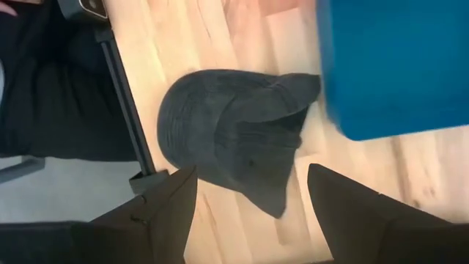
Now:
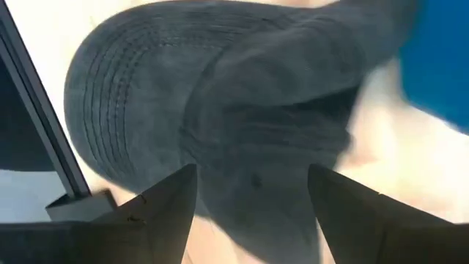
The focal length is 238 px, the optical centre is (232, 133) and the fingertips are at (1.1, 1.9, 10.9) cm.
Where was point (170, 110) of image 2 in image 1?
[210, 124]
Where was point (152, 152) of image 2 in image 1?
[200, 144]
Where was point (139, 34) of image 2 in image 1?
[196, 87]
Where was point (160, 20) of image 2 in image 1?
[206, 80]
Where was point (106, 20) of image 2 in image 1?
[178, 79]
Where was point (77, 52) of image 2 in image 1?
[165, 95]
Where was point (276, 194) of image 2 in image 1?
[262, 168]
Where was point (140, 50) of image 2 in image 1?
[196, 95]
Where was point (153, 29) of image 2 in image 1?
[202, 85]
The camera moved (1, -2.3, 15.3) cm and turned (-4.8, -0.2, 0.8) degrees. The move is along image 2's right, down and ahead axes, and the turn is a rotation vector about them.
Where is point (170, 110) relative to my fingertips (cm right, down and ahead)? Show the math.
Same point in image 1: (210, 124)
Lens distortion: small
Without the rotation = (210, 124) rotated by (4.8, 0.2, -0.8) degrees = (210, 104)
Parallax in x = 210 - 170 = 40 px
Pixels from centre = 210 - 232 = -22 px
Depth = (focal length × move right - pixels from centre × move ahead) / parallax = (238 × 1 - (-22) × 15.3) / 40 = (238 - (-336.6)) / 40 = 574.6 / 40 = 14.4 cm
Right of the camera = (x - centre x) × depth / focal length = (170 - 232) × 14.4 / 238 = -3.8 cm
Down from the camera = (y - centre y) × depth / focal length = (110 - 133) × 14.4 / 238 = -1.4 cm
Offset = (right, down, depth) - fingertips = (-3.8, -1.4, 14.4) - (1.1, 1.9, 10.9) = (-4.9, -3.3, 3.5) cm
Would the fingertips close on that exact spot? no
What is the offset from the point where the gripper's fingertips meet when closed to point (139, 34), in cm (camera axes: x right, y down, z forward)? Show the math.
Same point in image 1: (196, 87)
Lens distortion: small
Without the rotation = (196, 87) rotated by (4.8, 0.2, -0.8) degrees = (195, 66)
Parallax in x = 195 - 139 = 56 px
Pixels from centre = 195 - 232 = -37 px
Depth = (focal length × move right - pixels from centre × move ahead) / parallax = (238 × 1 - (-37) × 15.3) / 56 = (238 - (-566.1)) / 56 = 804.1 / 56 = 14.4 cm
Right of the camera = (x - centre x) × depth / focal length = (139 - 232) × 14.4 / 238 = -5.6 cm
Down from the camera = (y - centre y) × depth / focal length = (34 - 133) × 14.4 / 238 = -6.0 cm
Offset = (right, down, depth) - fingertips = (-5.6, -6.0, 14.4) - (1.1, 1.9, 10.9) = (-6.7, -7.9, 3.5) cm
Would the fingertips close on that exact spot? no
